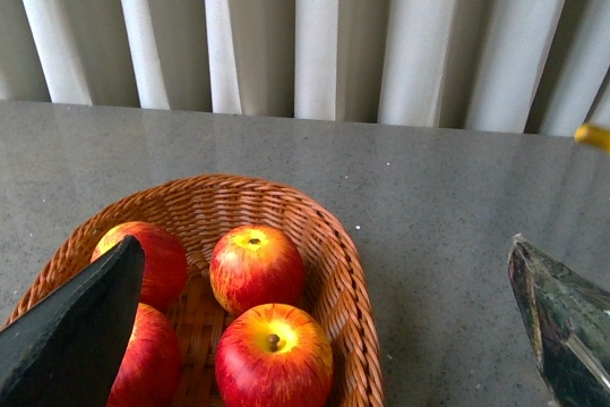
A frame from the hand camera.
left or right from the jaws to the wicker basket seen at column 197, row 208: Left.
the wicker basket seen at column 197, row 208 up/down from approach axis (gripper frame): Down 7.3 in.
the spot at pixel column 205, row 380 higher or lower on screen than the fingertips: Lower.
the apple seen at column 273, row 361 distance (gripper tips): 6.9 in.
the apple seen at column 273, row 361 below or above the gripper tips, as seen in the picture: Below.
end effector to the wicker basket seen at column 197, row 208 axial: 10.6 in.
